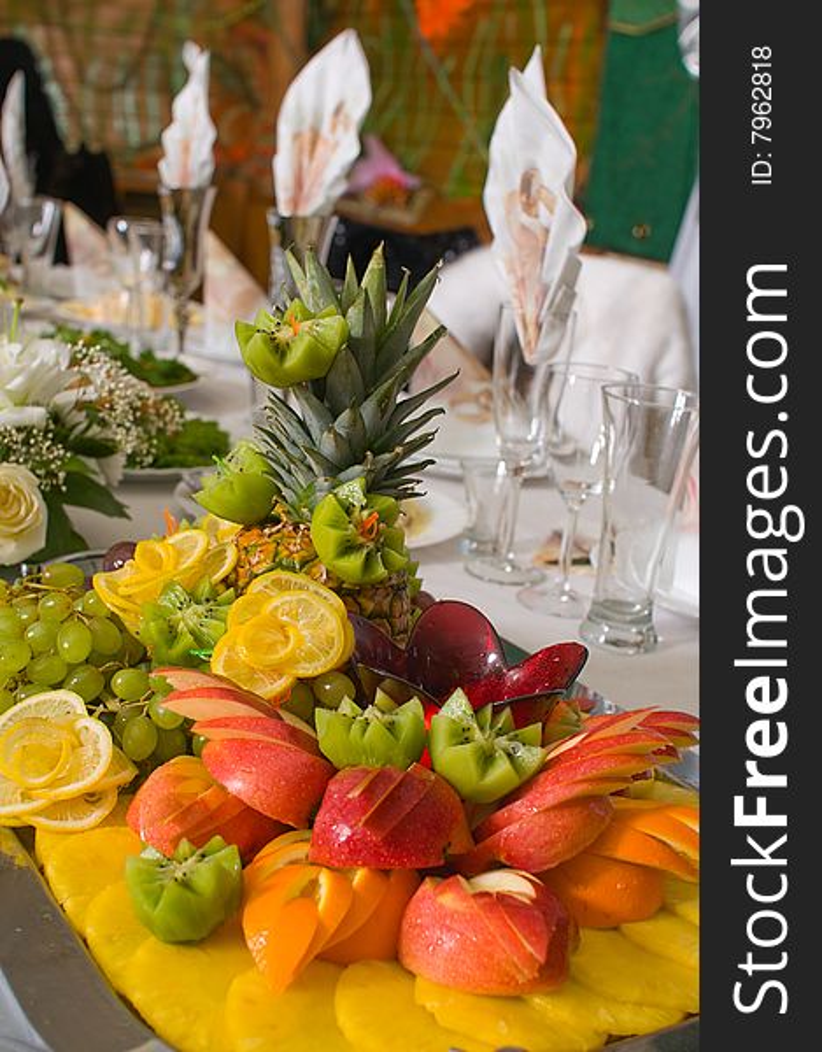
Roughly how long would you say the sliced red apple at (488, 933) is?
0.074 metres.
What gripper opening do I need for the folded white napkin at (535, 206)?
0.064 metres.
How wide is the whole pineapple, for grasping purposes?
0.096 metres.
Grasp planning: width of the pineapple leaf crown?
0.094 metres.
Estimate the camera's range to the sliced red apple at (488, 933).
0.821 metres.
